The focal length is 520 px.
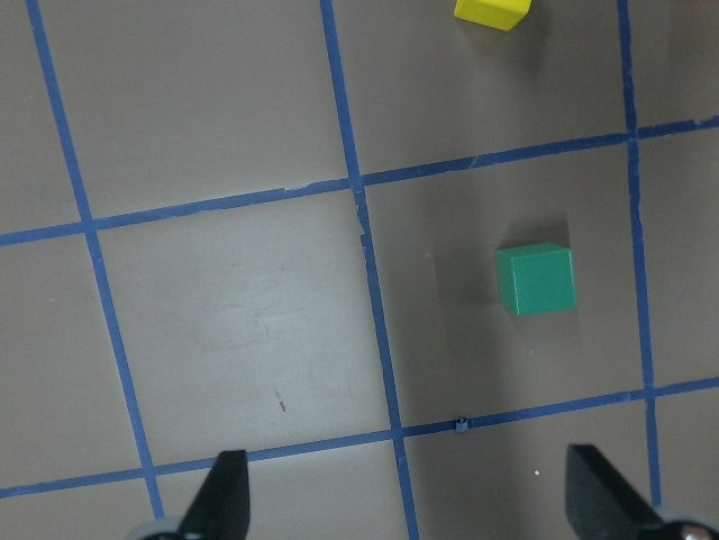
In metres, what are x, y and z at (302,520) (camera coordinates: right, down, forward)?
(-0.059, 0.244, 0.513)

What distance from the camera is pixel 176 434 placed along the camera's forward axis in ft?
1.627

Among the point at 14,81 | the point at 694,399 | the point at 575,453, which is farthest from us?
the point at 694,399

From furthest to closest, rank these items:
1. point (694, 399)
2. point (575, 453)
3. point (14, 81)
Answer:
1. point (694, 399)
2. point (14, 81)
3. point (575, 453)

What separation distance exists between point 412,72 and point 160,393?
1.209ft

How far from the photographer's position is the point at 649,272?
1.551 ft

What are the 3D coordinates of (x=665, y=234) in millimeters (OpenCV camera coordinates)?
(272, -34, 467)

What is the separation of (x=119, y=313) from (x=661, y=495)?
548mm

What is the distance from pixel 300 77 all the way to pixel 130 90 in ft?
0.474

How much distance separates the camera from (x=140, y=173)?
1.487 ft

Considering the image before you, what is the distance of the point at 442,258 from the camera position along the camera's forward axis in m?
0.469

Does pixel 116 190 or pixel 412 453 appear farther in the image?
pixel 412 453

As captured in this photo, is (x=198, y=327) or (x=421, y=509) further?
(x=421, y=509)

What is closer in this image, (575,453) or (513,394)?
(575,453)

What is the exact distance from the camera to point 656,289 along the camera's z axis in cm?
47.5

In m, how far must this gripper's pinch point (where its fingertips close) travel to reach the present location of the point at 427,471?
0.374

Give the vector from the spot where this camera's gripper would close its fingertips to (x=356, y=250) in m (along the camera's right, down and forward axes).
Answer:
(-0.018, -0.077, 0.307)

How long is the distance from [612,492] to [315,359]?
38.1 centimetres

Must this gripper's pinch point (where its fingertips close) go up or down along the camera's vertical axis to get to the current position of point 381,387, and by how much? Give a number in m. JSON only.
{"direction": "down", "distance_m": 0.051}

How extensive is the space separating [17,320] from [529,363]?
0.473 meters

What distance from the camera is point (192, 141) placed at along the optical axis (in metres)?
0.449

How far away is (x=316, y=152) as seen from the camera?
452mm

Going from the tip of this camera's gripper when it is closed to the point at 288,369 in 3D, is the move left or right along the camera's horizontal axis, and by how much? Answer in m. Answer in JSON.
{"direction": "left", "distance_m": 0.082}

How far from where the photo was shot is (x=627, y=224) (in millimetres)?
465

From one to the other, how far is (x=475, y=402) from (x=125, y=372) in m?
0.329

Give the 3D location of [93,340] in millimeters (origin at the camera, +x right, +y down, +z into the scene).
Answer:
(-247, 63, 479)

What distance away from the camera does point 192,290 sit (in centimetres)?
47.2
